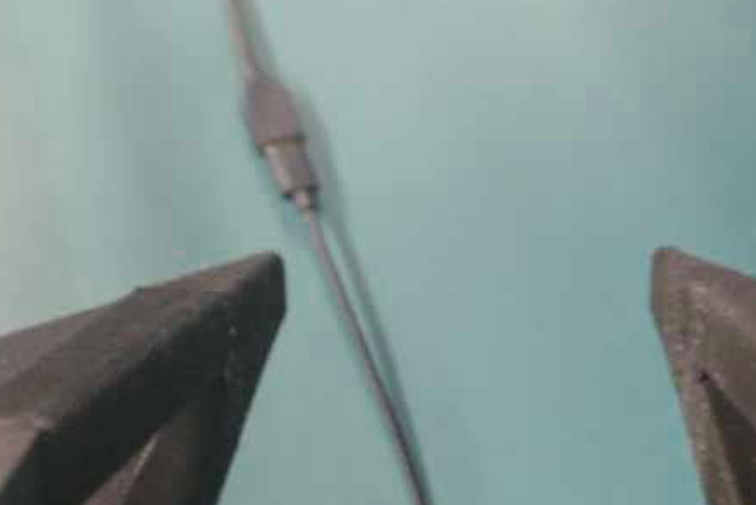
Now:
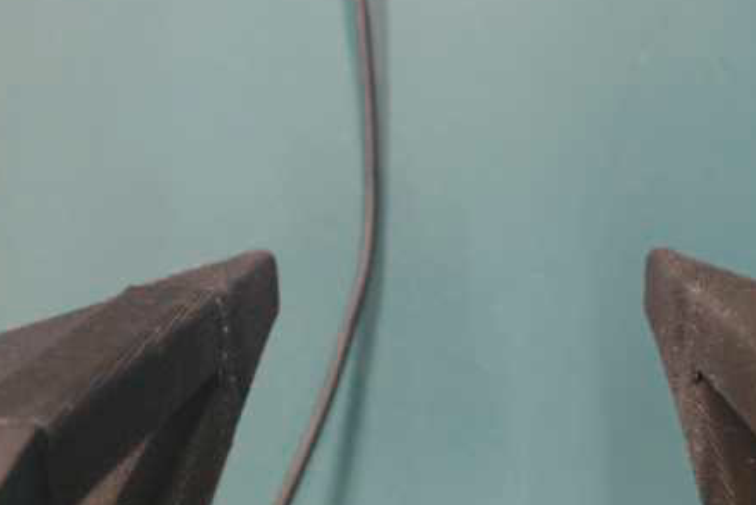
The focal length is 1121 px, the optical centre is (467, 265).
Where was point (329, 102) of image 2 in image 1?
[300, 455]
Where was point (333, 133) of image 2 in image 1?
[311, 481]
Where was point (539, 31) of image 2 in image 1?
[455, 328]
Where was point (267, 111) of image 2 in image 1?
[252, 482]
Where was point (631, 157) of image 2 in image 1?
[563, 408]
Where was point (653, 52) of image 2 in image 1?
[554, 309]
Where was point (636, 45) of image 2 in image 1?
[538, 308]
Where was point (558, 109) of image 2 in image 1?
[490, 389]
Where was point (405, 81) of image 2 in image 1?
[357, 414]
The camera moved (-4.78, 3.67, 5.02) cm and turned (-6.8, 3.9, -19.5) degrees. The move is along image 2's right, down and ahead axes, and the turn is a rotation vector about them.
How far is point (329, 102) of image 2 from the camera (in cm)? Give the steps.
Same point in image 1: (300, 455)
Lens distortion: small
With the camera's turn undone = (300, 455) rotated by (6.8, -3.9, 19.5) degrees = (193, 245)
Shift in y = 245 - 102 = 143 px
Pixels from centre = 245 - 265 = -20 px
Depth = (focal length * move down - pixels from centre * move ahead) / shift = (1121 * 3.67 - (-20) * 5.02) / 143 = (4114.07 - (-100.4)) / 143 = 4214.47 / 143 = 29.5 cm
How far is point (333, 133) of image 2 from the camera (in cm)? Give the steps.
Same point in image 1: (311, 481)
Lens distortion: small
With the camera's turn undone = (311, 481) rotated by (6.8, -3.9, 19.5) degrees = (195, 273)
Shift in y = 273 - 133 = 140 px
Pixels from centre = 273 - 265 = 8 px
Depth = (focal length * move down - pixels from centre * move ahead) / shift = (1121 * 3.67 - 8 * 5.02) / 140 = (4114.07 - 40.16) / 140 = 4073.91 / 140 = 29.1 cm
